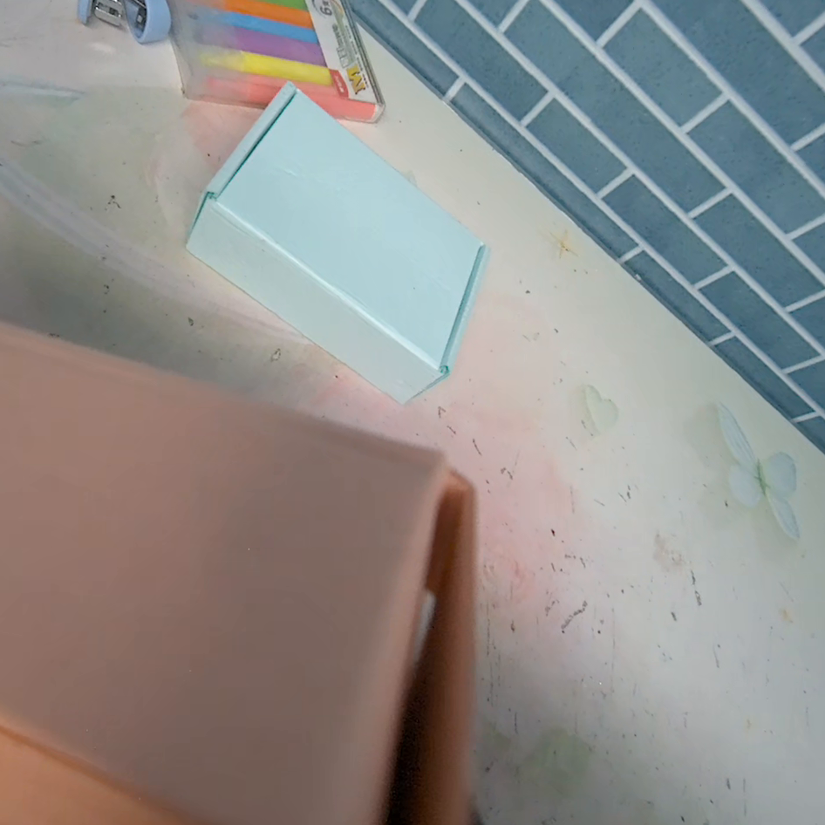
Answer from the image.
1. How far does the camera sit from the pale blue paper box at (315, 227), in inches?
The z-distance from the camera to the pale blue paper box at (315, 227) is 12.3 inches.
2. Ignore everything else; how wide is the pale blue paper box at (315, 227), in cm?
The real-world width of the pale blue paper box at (315, 227) is close to 15.3 centimeters.
